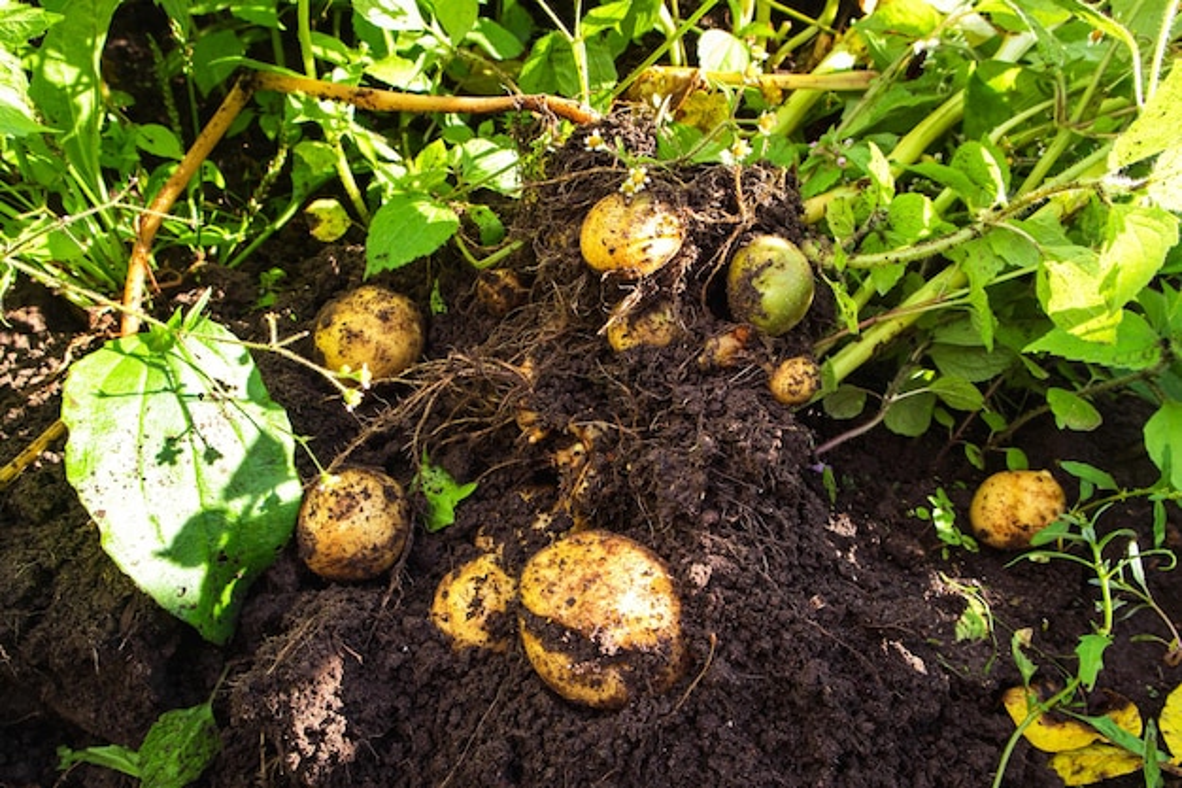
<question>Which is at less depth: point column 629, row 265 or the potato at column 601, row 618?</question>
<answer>potato at column 601, row 618</answer>
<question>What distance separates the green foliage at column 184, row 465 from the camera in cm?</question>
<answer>61.1</answer>
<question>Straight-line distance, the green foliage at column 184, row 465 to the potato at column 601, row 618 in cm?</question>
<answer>24.2</answer>
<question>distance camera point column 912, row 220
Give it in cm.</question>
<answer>58.7</answer>
